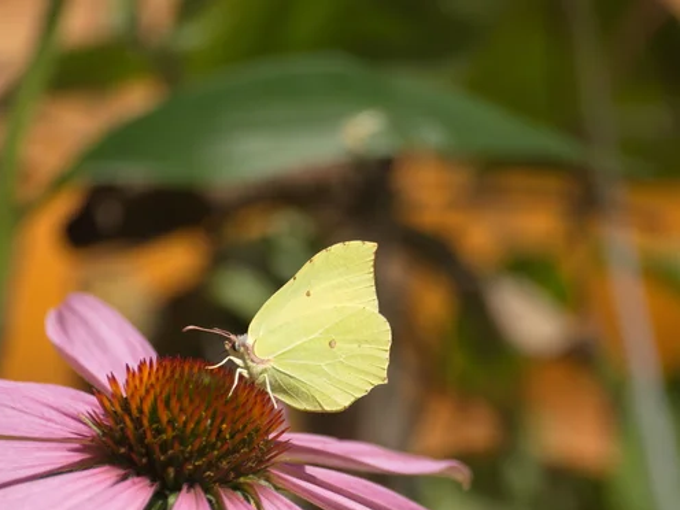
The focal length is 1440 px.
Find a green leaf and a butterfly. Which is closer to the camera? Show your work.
Green leaf: at (306, 125), depth ~ 38.3 cm
Butterfly: at (318, 335), depth ~ 25.1 cm
Compare the depths: 25.1 < 38.3
Answer: butterfly
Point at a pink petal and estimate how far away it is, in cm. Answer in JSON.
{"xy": [368, 458], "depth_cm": 24.7}
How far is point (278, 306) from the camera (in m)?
0.248
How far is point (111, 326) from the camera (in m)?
0.259
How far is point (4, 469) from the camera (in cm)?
21.2
